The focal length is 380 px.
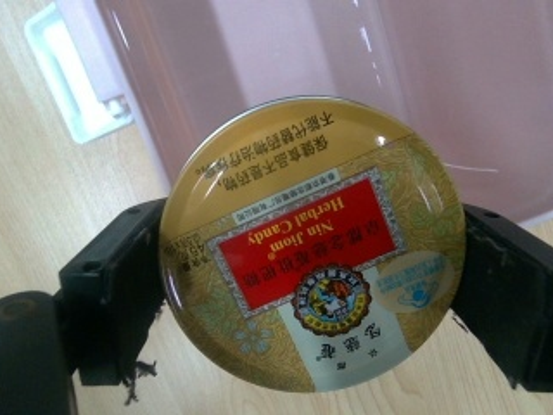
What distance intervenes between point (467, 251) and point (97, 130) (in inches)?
4.89

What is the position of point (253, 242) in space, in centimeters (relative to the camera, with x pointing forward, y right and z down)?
(8.1, -0.5, 0.8)

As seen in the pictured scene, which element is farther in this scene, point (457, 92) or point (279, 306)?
point (457, 92)

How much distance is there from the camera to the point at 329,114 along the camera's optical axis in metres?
0.077

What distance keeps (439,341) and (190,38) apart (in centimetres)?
28.5

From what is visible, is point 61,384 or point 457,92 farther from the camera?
point 457,92

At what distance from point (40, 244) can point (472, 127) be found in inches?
10.60

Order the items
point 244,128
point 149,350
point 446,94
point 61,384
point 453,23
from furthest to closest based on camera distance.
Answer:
point 149,350, point 446,94, point 453,23, point 244,128, point 61,384

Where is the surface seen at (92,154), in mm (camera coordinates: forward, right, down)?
(234, -117, -33)

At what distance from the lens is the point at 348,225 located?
0.266 feet

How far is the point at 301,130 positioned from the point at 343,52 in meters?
0.187

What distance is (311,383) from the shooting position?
0.088 m

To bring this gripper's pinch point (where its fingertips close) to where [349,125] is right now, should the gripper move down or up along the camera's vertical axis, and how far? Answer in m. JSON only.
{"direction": "up", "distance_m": 0.025}

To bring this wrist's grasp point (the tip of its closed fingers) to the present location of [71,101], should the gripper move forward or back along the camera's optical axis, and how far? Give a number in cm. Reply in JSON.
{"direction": "forward", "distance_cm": 2.2}

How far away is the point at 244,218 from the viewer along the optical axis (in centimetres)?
8.0

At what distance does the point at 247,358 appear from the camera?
0.283 feet

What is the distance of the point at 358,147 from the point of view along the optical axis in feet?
0.258

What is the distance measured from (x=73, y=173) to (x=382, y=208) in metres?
0.217

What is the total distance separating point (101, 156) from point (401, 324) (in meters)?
0.213

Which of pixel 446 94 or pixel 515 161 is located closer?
pixel 515 161

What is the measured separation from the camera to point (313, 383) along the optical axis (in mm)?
88

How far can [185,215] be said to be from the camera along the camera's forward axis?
0.080 m

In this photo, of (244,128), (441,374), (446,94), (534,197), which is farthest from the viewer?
(441,374)

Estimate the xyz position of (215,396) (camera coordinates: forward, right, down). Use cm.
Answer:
(27.7, -4.6, 14.1)

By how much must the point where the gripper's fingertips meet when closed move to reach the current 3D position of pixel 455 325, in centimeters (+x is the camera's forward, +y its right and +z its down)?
(18.5, 13.5, 8.5)

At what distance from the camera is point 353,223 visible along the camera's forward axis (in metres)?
0.081

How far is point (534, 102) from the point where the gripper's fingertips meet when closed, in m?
0.126
